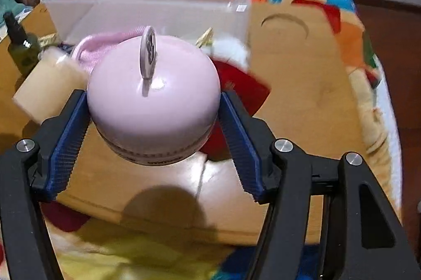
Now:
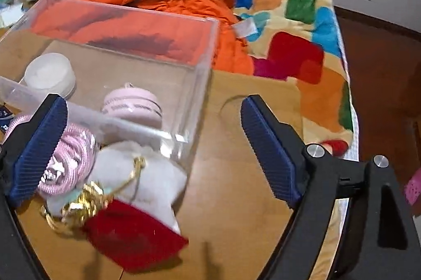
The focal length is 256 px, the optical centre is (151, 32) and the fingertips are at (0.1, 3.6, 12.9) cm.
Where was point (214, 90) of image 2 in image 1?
[254, 13]
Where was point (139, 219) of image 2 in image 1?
[222, 66]
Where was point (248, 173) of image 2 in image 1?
[299, 61]
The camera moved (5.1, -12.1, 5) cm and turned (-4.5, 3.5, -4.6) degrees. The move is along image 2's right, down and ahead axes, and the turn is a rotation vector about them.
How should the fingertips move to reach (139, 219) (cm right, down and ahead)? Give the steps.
Same point in image 1: (222, 66)
Lens distortion: too large to triangulate
Depth ≈ 14.8 cm
Right of the camera ≈ -0.9 cm
Down from the camera ≈ 13.5 cm
From the fingertips = (right, down, depth) − fingertips = (-0.9, 13.5, 14.8) − (0.1, 3.6, 12.9) = (-1.0, 9.9, 1.9) cm
If I closed now, would that point be between the fingertips? no
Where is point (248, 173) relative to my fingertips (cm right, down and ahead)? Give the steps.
Same point in image 1: (299, 61)
Lens distortion: too large to triangulate
Depth ≈ 22.7 cm
Right of the camera ≈ 10.3 cm
Down from the camera ≈ 15.0 cm
From the fingertips = (right, down, depth) − fingertips = (10.3, 15.0, 22.7) − (0.1, 3.6, 12.9) = (10.2, 11.4, 9.8) cm
If I closed now, would that point be between the fingertips? no
